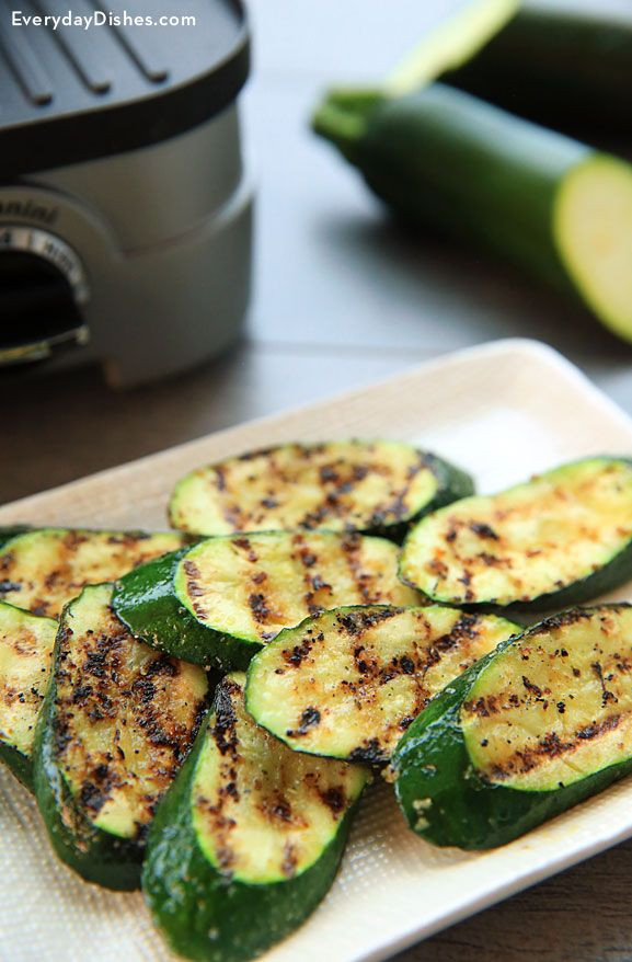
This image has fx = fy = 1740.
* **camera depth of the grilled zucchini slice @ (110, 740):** 16.1 in
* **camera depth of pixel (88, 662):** 16.5 in
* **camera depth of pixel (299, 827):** 15.5 in
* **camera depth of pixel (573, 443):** 20.5 in
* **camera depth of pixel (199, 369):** 23.7 in
